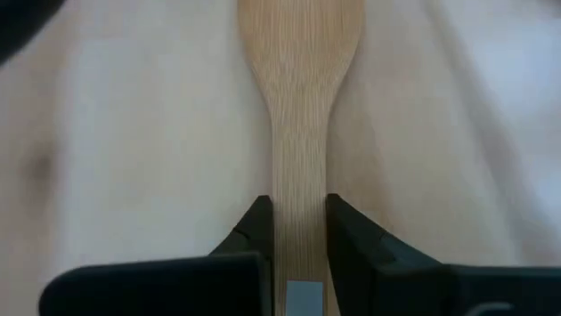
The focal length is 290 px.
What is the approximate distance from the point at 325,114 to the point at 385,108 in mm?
36

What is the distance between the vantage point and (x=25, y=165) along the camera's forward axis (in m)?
0.124

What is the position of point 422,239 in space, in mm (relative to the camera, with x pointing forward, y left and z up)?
(115, -57, -33)

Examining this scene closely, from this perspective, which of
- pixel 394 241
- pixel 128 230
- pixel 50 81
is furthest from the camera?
pixel 50 81

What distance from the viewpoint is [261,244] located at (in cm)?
6.8

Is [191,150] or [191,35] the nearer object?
[191,150]

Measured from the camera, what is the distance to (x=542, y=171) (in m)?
0.125

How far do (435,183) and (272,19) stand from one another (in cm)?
10.1

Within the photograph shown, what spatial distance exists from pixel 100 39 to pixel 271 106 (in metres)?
0.102

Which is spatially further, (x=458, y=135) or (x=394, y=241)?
(x=458, y=135)

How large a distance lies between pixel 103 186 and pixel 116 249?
0.028 m

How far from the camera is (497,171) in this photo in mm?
125

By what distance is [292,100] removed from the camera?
118 millimetres

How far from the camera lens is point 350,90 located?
135 mm

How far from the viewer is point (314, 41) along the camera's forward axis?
0.123 meters

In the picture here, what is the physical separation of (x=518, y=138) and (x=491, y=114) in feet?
0.051

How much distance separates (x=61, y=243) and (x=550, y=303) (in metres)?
0.145

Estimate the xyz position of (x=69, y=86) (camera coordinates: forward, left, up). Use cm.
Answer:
(13.8, 10.2, 3.4)

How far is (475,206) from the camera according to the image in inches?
4.71

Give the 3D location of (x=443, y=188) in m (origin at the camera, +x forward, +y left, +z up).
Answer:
(0.122, -0.070, -0.013)

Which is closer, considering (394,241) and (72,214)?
(394,241)

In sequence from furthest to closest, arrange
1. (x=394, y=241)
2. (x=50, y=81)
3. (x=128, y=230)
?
(x=50, y=81) → (x=128, y=230) → (x=394, y=241)

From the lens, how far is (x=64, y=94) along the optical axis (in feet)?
0.447
